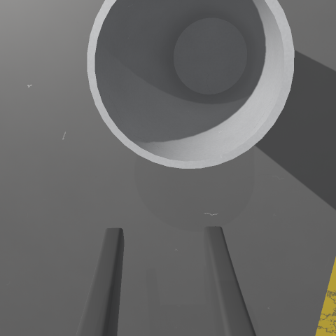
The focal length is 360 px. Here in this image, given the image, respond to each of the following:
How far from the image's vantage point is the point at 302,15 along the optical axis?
204 mm

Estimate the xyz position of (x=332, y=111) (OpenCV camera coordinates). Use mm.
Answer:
(98, -34, 218)

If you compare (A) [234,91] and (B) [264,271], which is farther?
(B) [264,271]

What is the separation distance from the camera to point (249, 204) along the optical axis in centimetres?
24.7

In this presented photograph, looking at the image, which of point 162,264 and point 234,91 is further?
point 162,264

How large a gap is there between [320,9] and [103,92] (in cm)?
14.0

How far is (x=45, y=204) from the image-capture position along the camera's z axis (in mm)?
280

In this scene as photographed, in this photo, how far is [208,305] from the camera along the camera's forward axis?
28.2 cm

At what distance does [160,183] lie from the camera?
255 millimetres

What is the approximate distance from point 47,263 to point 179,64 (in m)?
0.196

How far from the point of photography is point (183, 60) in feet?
0.724

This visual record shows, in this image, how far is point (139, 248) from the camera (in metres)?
0.277

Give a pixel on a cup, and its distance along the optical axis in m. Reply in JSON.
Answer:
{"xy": [190, 75], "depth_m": 0.223}

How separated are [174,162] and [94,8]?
0.461 ft

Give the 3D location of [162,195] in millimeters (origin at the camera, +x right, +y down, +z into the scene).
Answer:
(-4, 20, 258)

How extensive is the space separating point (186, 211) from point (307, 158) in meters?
0.088

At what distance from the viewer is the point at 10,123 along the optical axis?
0.263 metres
